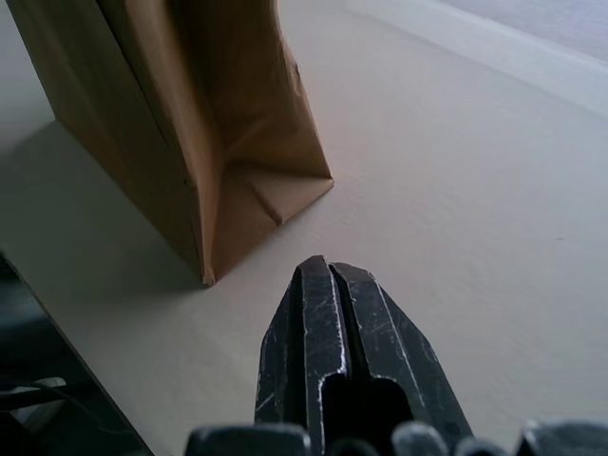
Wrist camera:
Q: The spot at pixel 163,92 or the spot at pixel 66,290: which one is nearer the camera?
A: the spot at pixel 163,92
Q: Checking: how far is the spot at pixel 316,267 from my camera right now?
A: roughly 8.4 centimeters
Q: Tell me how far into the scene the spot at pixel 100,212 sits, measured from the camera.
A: roughly 21.2 centimeters
